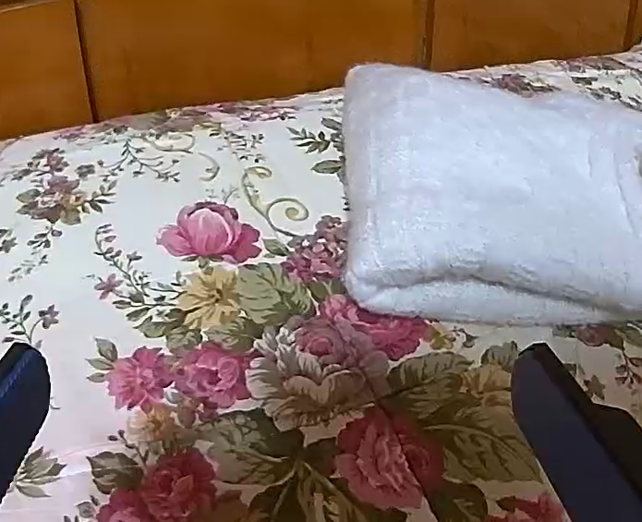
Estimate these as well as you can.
Query: Locate a fluffy white cloth and estimate the distance from the camera (m). If it isn't there, say "absent".
Result: [514, 203], 0.290 meters
Query: Does the gap between the lens and the floral bedspread at [3, 279] exceed 0.2 meters? If it isn't there, say "absent".
Result: Yes.
